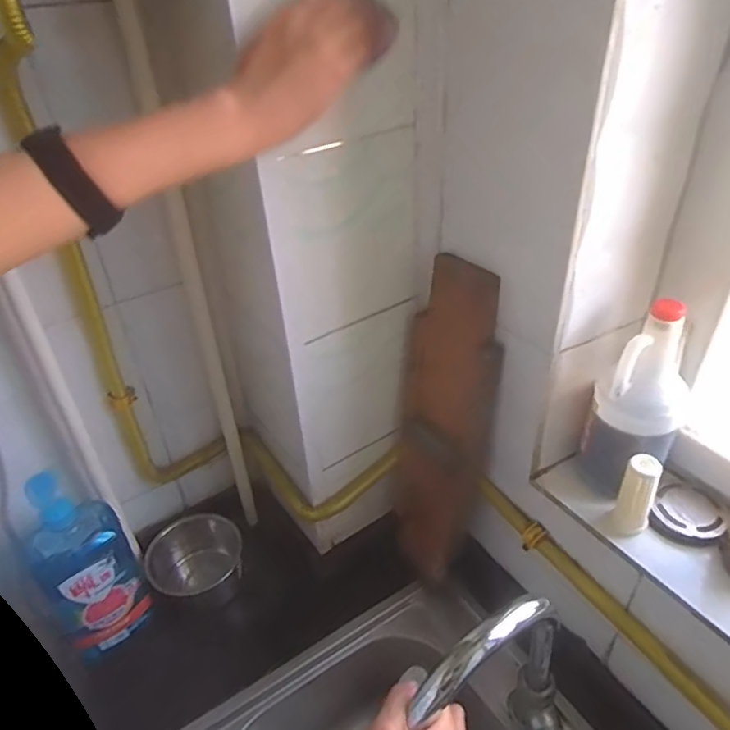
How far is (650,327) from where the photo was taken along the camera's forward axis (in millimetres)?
540

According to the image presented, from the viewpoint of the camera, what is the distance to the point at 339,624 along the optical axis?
789 millimetres

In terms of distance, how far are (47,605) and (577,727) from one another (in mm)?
648

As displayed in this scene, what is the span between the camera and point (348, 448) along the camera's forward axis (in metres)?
0.758

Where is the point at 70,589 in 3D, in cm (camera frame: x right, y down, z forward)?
(-34.6, 26.3, 67.4)

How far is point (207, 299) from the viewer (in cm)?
73.4

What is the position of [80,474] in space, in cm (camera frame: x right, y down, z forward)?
(-37.9, 14.6, 76.5)

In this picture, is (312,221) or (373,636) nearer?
(312,221)

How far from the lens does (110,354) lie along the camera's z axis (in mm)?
707

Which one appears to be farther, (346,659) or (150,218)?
(346,659)

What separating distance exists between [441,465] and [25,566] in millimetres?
516

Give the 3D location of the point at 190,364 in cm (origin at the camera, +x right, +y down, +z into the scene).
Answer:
(-23.7, -0.1, 78.0)

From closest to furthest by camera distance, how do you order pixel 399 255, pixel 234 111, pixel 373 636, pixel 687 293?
pixel 234 111 → pixel 687 293 → pixel 399 255 → pixel 373 636

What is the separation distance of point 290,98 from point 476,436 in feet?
1.442

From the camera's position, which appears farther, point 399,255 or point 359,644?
point 359,644

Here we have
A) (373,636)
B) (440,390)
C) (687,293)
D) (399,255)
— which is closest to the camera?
(687,293)

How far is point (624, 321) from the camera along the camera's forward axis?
23.27 inches

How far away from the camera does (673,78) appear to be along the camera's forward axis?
0.493 metres

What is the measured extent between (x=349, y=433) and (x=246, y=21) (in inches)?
18.42

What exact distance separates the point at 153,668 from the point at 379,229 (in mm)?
672

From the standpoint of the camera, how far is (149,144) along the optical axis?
38.3cm

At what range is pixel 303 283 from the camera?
59.3 centimetres

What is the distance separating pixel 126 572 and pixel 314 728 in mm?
348
